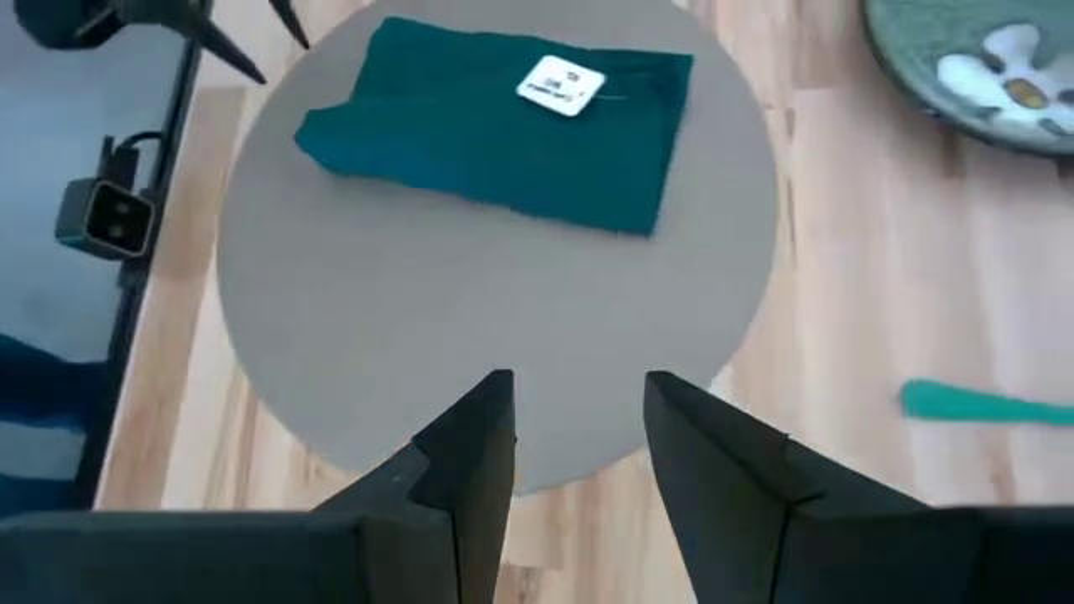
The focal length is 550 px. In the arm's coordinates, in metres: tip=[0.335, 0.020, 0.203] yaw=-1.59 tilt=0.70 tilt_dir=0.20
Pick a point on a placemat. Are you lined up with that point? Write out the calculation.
Placemat: pixel (502, 319)
Spot straight below the gripper: (618, 453)
Error right in the picture ≈ -0.067 m
Error up in the picture ≈ 0.080 m
Picture right, in the arm's axes = (cos(yaw), sin(yaw)) = (cos(-1.59), sin(-1.59)) = (-0.019, -1.000)
Picture up, in the arm's axes = (-sin(yaw), cos(yaw)) = (1.000, -0.019)
Move = error right × picture right + error up × picture up = -0.067 × (-0.019, -1.000) + 0.080 × (1.000, -0.019) = (0.081, 0.065) m
Goal = tip + move = (0.335, 0.020) + (0.081, 0.065) = (0.416, 0.085) m
Length of the move = √(0.081² + 0.065²) = 0.104 m
Lined up (within 0.02 m)? 0.104 ≥ 0.02, so no
